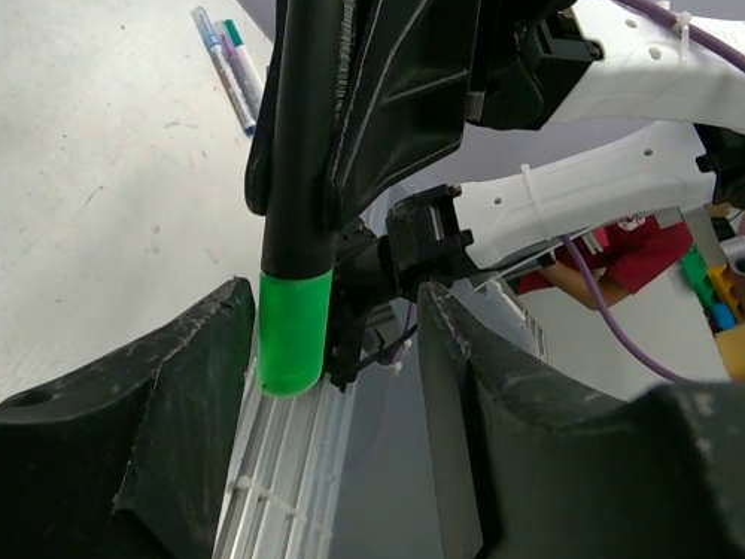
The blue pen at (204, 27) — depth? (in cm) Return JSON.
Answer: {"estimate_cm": 56.7}
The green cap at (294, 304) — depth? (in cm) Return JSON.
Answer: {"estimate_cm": 13.8}
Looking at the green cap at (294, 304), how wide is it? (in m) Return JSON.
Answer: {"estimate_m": 0.016}
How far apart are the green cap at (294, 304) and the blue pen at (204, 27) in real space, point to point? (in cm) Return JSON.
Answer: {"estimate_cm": 49.7}
